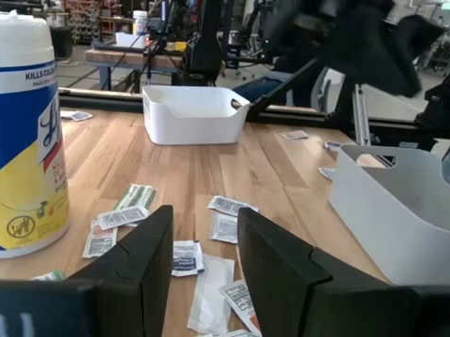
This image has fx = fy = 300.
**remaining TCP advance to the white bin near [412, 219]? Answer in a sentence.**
The fingertips would draw level with the white bin near [412, 219] after a forward move of 14.3 cm.

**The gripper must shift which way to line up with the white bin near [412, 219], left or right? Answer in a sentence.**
The white bin near [412, 219] is positioned to the gripper's right.

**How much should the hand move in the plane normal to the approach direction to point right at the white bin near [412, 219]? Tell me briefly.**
It's 19.4 cm right and 7.8 cm down.

